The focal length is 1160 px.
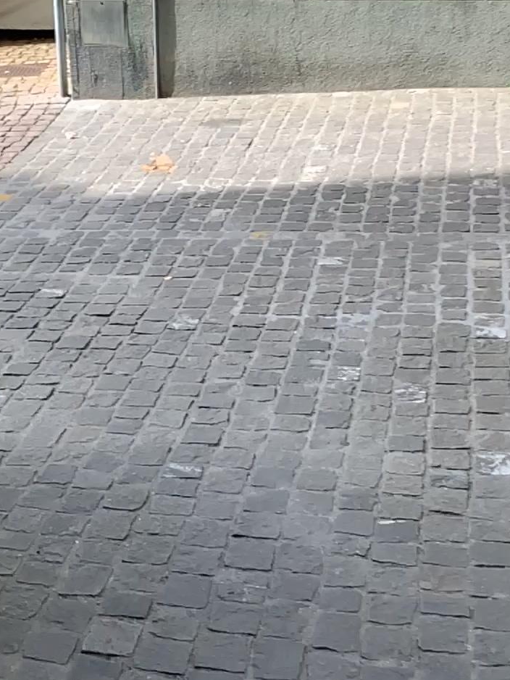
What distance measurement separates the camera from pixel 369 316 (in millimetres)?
3984

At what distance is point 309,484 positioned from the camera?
298 cm

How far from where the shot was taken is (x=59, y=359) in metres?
3.69

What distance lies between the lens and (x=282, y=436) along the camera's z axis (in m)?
3.22

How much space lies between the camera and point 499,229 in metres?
4.76

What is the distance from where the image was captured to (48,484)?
2969 mm

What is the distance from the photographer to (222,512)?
286cm

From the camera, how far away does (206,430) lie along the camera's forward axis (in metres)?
3.25

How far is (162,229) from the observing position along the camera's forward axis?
16.0ft
